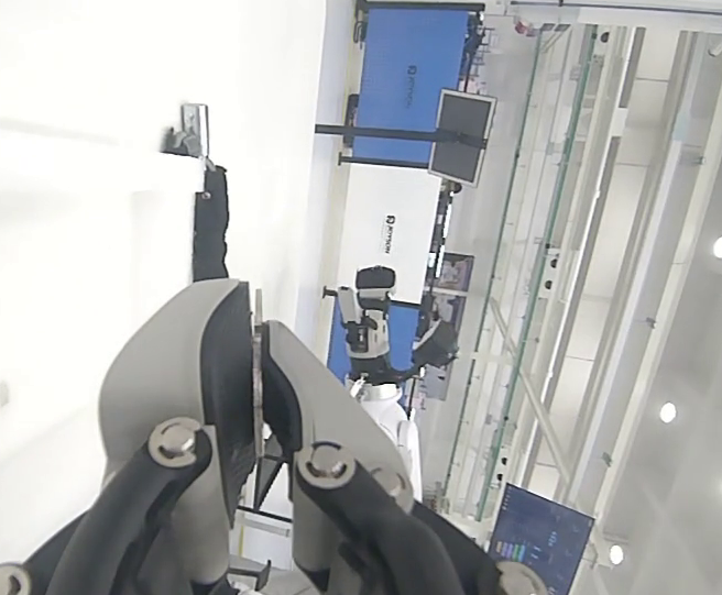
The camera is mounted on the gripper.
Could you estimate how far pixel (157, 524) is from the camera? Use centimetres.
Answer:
That's 7.7 centimetres.
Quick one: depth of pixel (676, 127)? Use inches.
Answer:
Pixel (676, 127) sits about 190.7 inches away.
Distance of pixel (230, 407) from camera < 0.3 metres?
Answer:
yes
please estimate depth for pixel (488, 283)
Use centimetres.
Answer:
614.3 centimetres from the camera.
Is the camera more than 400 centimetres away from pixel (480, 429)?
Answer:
yes
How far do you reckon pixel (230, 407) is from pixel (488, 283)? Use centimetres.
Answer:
Just about 619.4 centimetres.
